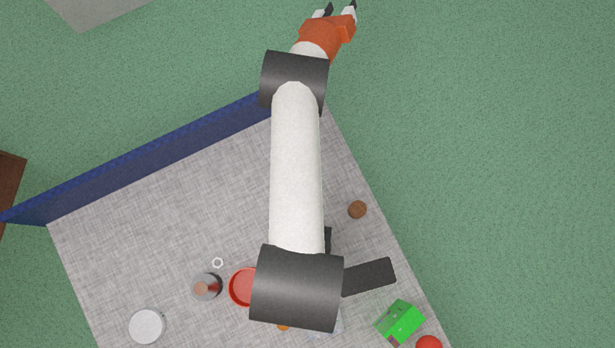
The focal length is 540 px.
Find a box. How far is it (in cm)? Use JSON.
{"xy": [399, 322], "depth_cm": 111.9}
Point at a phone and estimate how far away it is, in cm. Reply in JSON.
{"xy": [368, 276], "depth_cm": 130.1}
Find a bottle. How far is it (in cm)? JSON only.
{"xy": [207, 286], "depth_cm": 116.1}
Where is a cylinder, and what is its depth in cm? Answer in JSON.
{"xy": [357, 209], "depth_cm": 127.7}
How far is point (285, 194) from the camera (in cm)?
74.6
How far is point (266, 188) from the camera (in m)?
1.338
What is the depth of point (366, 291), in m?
1.296
